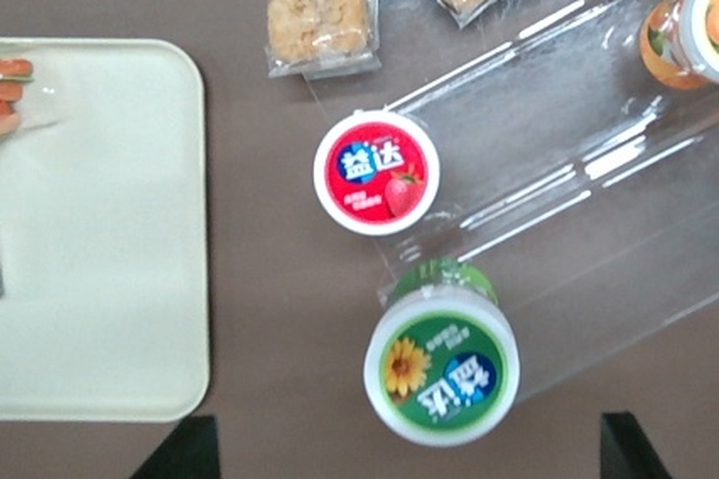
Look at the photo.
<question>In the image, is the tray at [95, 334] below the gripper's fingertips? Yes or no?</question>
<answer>No.</answer>
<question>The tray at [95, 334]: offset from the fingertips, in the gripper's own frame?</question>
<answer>248 mm left, 83 mm down and 293 mm forward.</answer>
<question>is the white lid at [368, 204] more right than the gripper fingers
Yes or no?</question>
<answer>No.</answer>
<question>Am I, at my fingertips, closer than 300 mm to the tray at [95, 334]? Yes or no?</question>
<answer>No.</answer>
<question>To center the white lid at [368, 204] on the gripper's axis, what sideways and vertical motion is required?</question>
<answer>29 mm left and 33 mm up.</answer>
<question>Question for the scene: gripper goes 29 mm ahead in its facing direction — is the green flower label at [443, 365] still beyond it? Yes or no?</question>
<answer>Yes.</answer>
